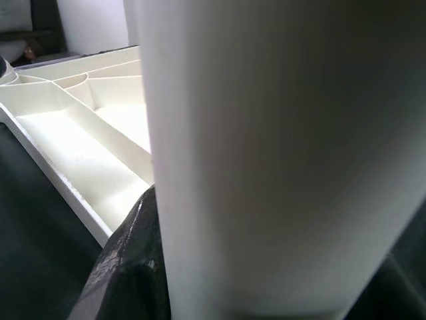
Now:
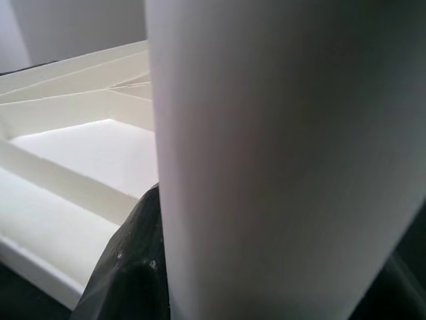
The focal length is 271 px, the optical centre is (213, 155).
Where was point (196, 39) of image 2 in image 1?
out of view
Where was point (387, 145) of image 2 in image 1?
out of view
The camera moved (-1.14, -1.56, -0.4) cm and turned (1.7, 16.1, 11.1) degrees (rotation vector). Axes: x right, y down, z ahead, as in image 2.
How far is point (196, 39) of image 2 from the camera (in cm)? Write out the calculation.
In image 1: out of view, so can't triangulate
Estimated depth ≈ 4.4 cm
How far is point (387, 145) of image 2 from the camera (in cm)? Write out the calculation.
In image 1: out of view, so can't triangulate
Estimated depth ≈ 4.8 cm
